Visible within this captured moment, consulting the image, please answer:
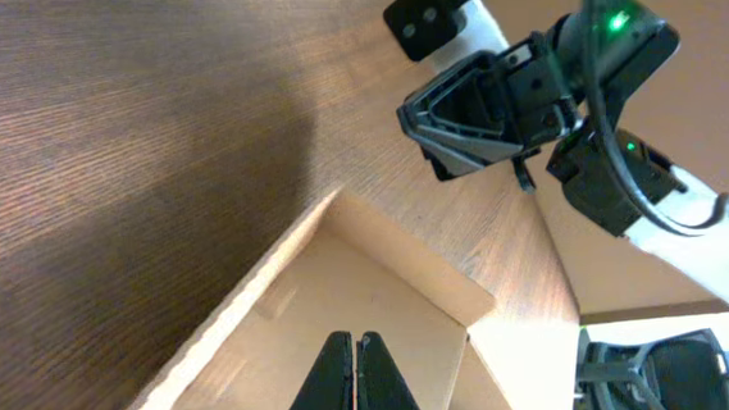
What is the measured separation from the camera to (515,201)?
2.499 feet

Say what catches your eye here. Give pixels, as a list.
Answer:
- lid (296,318)

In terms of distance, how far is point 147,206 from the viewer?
0.239m

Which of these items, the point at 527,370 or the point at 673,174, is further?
the point at 527,370

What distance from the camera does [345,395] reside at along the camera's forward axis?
6.7 centimetres

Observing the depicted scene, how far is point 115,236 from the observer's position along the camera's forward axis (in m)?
0.221

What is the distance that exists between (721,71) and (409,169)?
55.6 cm

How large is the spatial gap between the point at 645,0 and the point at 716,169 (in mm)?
306

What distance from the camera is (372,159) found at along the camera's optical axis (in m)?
0.431

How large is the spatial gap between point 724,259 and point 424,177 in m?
0.292

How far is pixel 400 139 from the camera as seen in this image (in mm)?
489

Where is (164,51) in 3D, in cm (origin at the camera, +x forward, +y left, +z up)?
(27.3, 13.3, 10.2)

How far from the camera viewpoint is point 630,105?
716 millimetres

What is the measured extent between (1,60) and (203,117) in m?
0.108

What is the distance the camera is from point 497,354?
0.543 m

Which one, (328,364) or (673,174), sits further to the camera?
(673,174)

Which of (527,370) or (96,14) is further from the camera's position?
(527,370)

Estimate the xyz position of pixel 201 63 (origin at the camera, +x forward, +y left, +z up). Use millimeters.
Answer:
(295, 116, 101)
